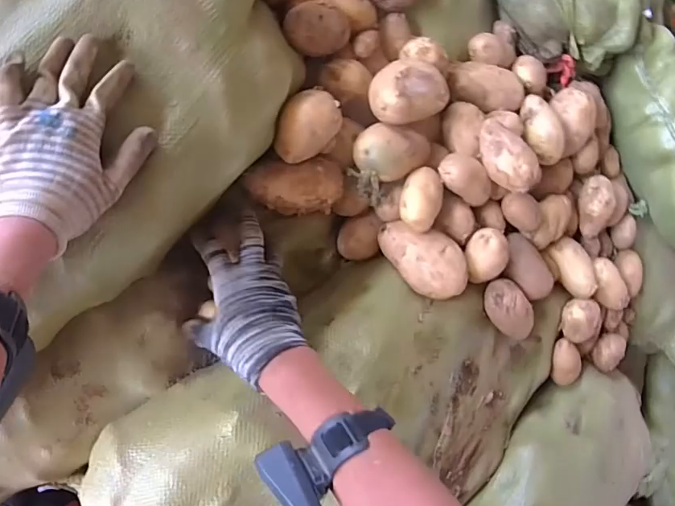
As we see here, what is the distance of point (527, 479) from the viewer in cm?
57.7

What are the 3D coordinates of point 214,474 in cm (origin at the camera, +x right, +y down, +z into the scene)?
(-10.2, 19.8, 40.1)

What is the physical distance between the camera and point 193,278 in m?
0.480

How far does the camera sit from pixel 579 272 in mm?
634

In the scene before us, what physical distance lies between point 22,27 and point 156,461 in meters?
0.404

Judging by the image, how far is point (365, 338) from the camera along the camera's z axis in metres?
0.507

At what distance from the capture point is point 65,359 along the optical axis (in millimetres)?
440

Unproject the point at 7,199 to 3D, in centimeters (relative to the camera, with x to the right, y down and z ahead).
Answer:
(-22.2, -4.1, 28.3)

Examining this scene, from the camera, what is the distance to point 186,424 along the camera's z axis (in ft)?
1.393

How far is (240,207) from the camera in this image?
1.602 ft

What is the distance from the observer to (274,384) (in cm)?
39.5

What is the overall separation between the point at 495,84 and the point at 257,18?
31.1 centimetres

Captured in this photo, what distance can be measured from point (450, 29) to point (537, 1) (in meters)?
0.143

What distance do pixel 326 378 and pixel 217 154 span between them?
0.678ft

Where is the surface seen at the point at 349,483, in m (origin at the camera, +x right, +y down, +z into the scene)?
(0.017, 0.170, 0.345)

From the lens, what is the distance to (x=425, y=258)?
20.54 inches
